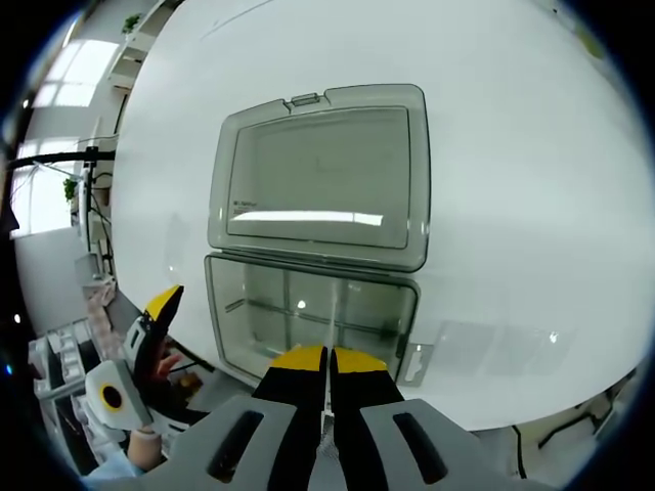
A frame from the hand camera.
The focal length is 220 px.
**Question:** Next: pixel (224, 106) or pixel (416, 236), which is closer to the camera?
**Answer:** pixel (416, 236)

**Question:** I need to know: is pixel (179, 240) over 200 millimetres from the camera?
**Answer:** yep

**Question:** Say how far pixel (260, 301) is from pixel (144, 297). Roughly is fine.
**Answer:** 363 millimetres

**Question:** Can you tell how far pixel (501, 185) is from the camera? Roughly is fine.
**Answer:** 114 millimetres

**Question:** What depth would a depth sensor at the camera report for pixel (375, 299)? Roughly is fine.
**Answer:** 160 millimetres

**Question:** Could you estimate how far pixel (260, 301) is from the camera? Roughly is fine.
**Answer:** 201 millimetres

